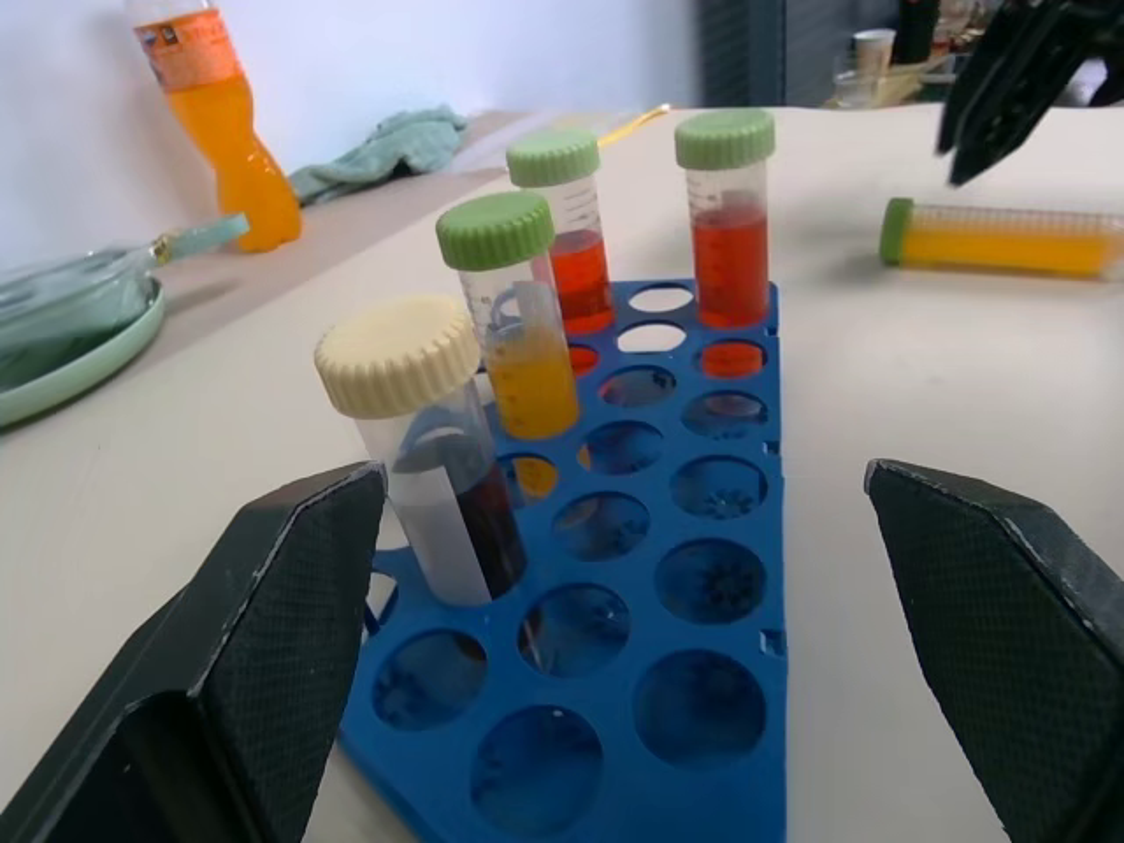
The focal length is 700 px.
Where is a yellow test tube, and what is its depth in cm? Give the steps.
Position in the image: (922, 236)
Opposite edges: (1000, 268), (1005, 209)
Span in the image = sqrt((1005 - 1000)^2 + (268 - 209)^2) = 59 px
Real span: about 3.1 cm
Distance from the camera = focal length * real span / span in the image = 700 * 3.1 / 59 = 36.8 cm
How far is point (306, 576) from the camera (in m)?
0.074
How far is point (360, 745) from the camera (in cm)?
14.7
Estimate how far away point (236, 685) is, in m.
0.060
